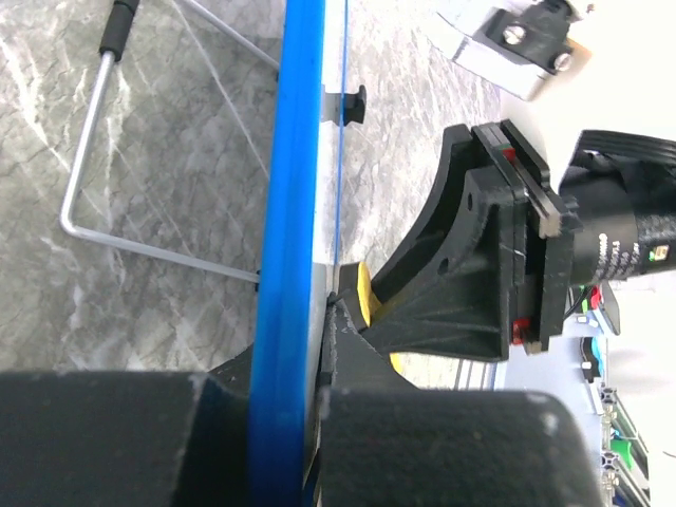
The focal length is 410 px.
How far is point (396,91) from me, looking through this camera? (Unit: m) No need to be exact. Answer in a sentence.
From the viewpoint of this photo, point (396,91) is 0.40 m away.
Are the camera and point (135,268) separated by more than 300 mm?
No.
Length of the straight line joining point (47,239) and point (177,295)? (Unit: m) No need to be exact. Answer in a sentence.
As the crow flies, point (47,239) to point (177,295) is 0.06 m.
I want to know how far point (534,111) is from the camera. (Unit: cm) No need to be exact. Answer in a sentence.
Relative to the camera, point (534,111) sits at a depth of 15 cm.
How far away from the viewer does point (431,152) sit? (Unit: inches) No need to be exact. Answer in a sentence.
The camera sees point (431,152) at a depth of 17 in.
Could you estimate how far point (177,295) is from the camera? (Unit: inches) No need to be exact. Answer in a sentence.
The distance from the camera to point (177,295) is 8 in.
